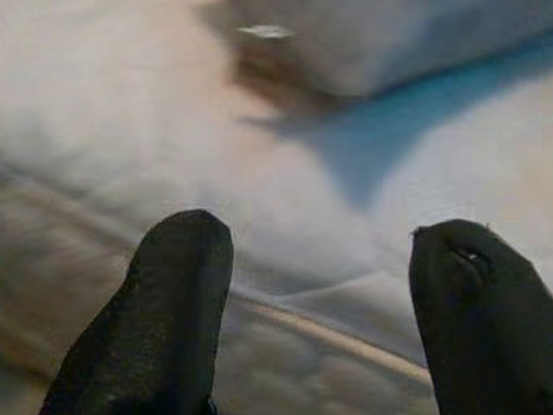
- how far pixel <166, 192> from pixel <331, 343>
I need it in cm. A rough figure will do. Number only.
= 16
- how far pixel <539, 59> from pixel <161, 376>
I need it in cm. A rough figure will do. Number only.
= 46
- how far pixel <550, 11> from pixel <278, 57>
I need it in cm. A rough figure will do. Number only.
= 19
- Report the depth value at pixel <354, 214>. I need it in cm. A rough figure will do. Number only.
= 38
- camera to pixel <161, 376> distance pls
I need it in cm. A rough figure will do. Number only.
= 6
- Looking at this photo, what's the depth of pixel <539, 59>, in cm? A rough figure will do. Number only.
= 45
